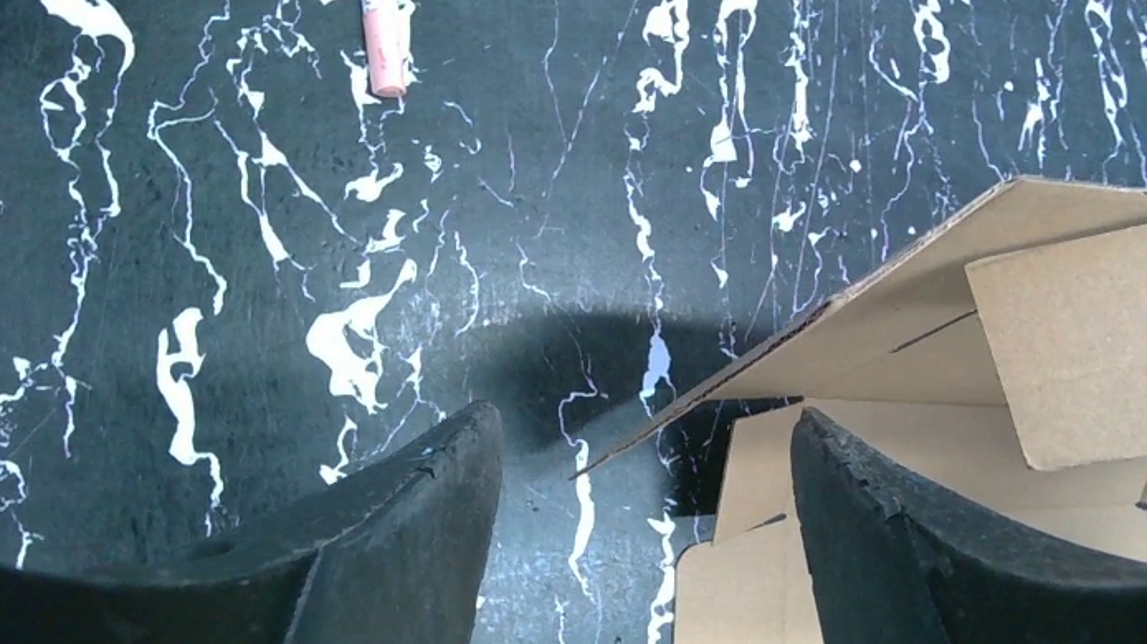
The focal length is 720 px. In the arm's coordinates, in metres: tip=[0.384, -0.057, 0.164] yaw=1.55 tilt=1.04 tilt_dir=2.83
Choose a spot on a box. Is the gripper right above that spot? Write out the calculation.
Box: pixel (1098, 357)
Where the gripper would land: (483, 402)
Offset right in the picture: about 0.101 m
Offset up in the picture: about 0.013 m
Picture right, in the arm's axes = (cos(yaw), sin(yaw)) = (cos(1.55), sin(1.55)) = (0.021, 1.000)
Picture up, in the arm's axes = (-sin(yaw), cos(yaw)) = (-1.000, 0.021)
Move = offset right * picture right + offset up * picture up = 0.101 * (0.021, 1.000) + 0.013 * (-1.000, 0.021) = (-0.011, 0.101) m
Target = tip + move = (0.384, -0.057) + (-0.011, 0.101) = (0.373, 0.044) m
Distance to move = sqrt((-0.011)^2 + 0.101^2) = 0.102 m
Lined up (within 0.02 m)? 0.102 >= 0.02, so no
